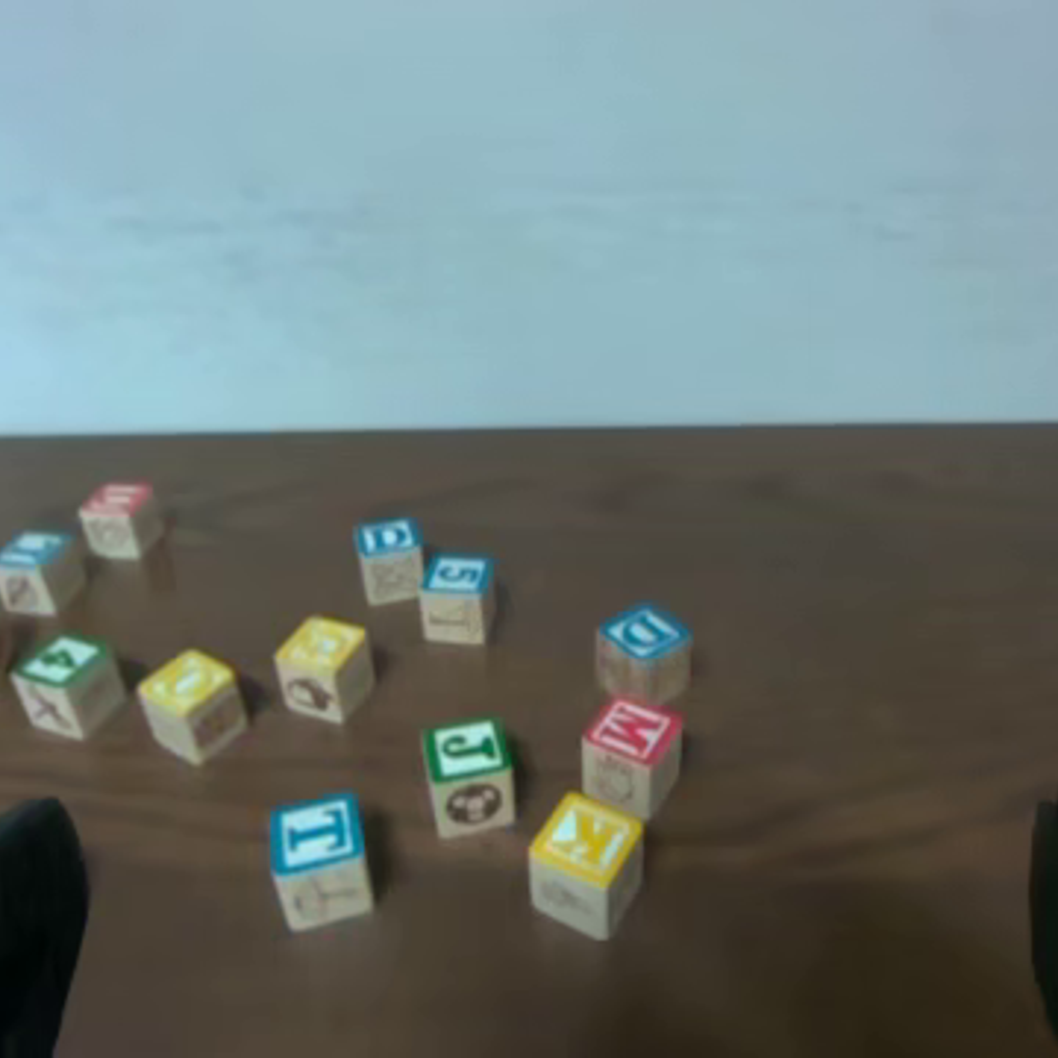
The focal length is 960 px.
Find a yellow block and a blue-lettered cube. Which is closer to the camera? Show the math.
Yellow block: pixel (589, 839), depth ≈ 32.4 cm
Blue-lettered cube: pixel (642, 636), depth ≈ 41.2 cm
Compare the depths: 32.4 < 41.2
Closer: yellow block
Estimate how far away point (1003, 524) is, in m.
0.529
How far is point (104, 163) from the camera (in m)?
0.564
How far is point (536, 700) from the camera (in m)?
0.425
